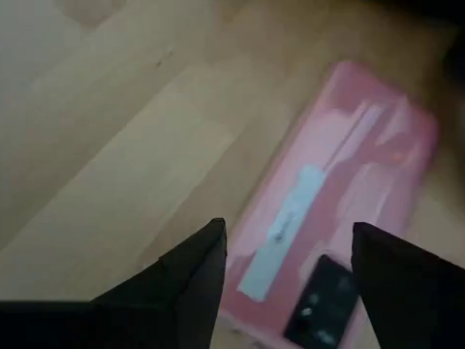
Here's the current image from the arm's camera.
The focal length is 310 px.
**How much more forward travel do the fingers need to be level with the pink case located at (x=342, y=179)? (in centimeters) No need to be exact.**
7

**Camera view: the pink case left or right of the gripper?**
right

